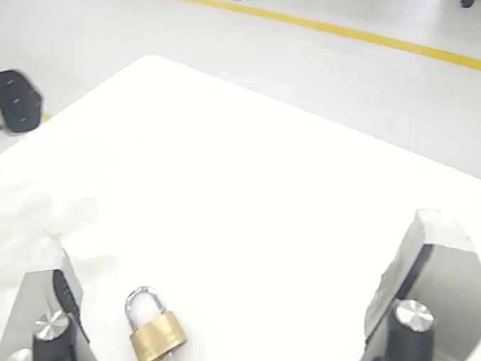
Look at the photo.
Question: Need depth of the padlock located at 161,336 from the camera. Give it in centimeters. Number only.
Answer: 30.6

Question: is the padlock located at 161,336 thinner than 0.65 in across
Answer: No

